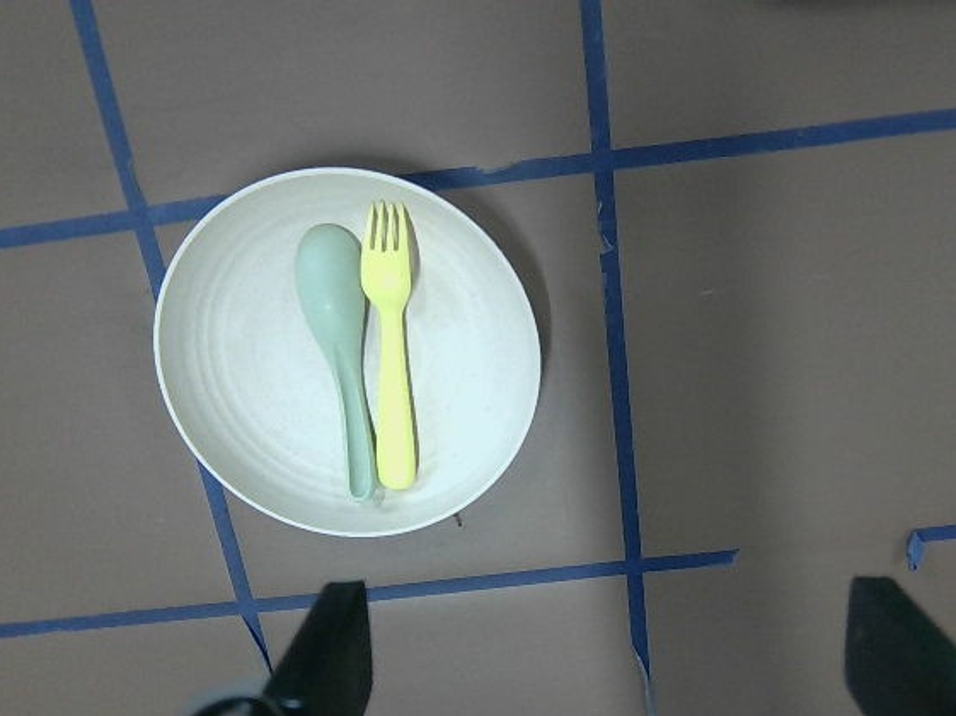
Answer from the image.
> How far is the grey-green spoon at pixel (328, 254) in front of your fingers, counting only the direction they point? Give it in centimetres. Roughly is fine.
27 centimetres.
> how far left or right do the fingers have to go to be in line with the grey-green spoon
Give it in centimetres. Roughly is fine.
Left by 13 centimetres.
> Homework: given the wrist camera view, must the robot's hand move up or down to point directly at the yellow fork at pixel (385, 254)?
Up.
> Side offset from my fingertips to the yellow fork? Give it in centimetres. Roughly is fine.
Left by 10 centimetres.
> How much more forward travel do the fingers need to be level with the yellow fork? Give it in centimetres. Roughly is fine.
26 centimetres.
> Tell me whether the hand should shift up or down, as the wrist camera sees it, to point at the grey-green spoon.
Up.
